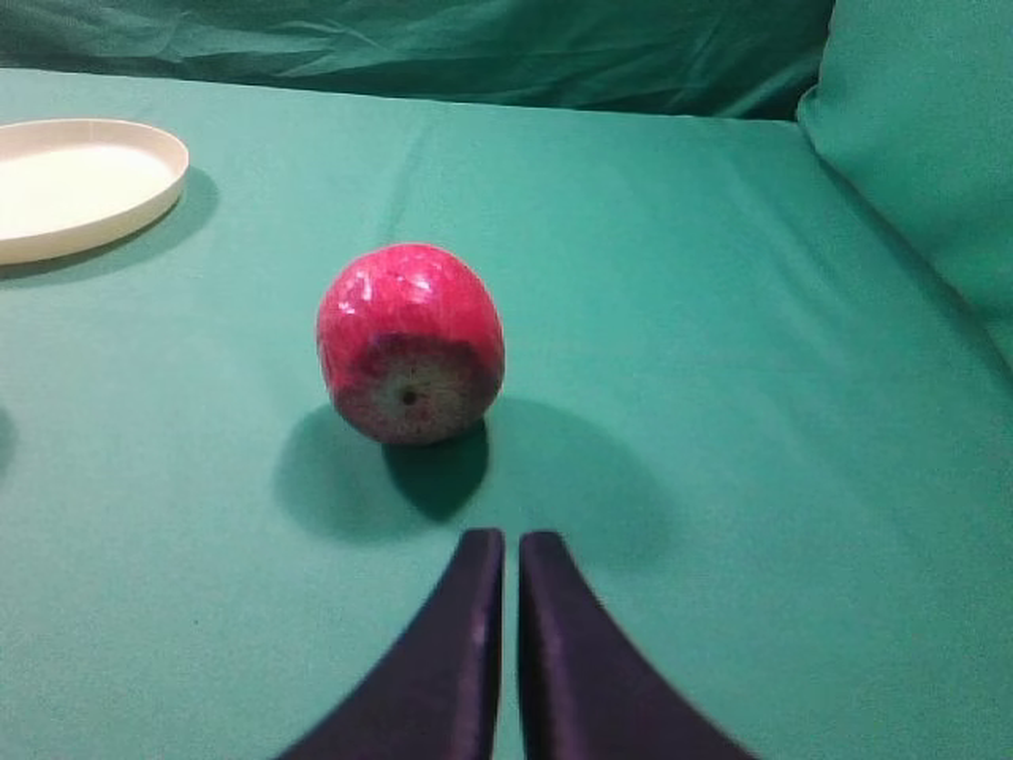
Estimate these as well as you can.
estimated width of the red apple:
72 millimeters
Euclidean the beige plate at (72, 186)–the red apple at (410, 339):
350 millimeters
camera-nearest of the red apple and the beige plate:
The red apple
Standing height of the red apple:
78 millimeters
